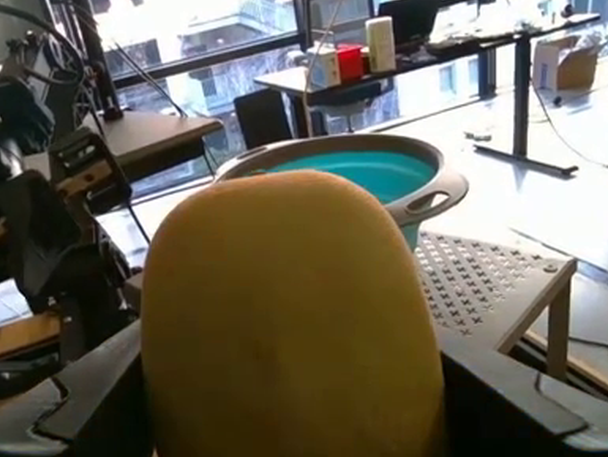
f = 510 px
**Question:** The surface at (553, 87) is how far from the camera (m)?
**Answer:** about 4.102 metres

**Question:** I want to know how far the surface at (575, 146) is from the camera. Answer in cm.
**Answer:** about 324.4 centimetres

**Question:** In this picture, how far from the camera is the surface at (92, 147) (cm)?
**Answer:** about 31.8 centimetres

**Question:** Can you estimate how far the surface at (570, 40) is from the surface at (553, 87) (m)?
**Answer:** about 0.379 metres

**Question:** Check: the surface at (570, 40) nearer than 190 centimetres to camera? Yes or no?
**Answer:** no

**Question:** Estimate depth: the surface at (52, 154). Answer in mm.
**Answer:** about 308 millimetres

